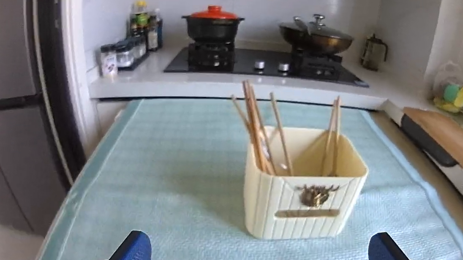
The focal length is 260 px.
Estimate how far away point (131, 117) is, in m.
0.658
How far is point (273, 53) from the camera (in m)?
1.171
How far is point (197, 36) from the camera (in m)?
0.909
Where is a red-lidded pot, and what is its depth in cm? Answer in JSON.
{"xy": [212, 25], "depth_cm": 87.0}
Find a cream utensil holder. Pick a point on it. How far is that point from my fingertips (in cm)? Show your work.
Where the fingertips would meet: at (257, 227), depth ≈ 13.1 cm
Cream utensil holder: at (306, 204), depth ≈ 34.4 cm
Ahead = object depth − fingertip depth = 34.4 − 13.1 = 21.3 cm
Right of the fingertips ≈ 6.5 cm
Down from the fingertips ≈ 2.6 cm
Total distance = √(ahead² + right² + down²) = √(21.3² + 6.5² + 2.6²) = 22.4 cm
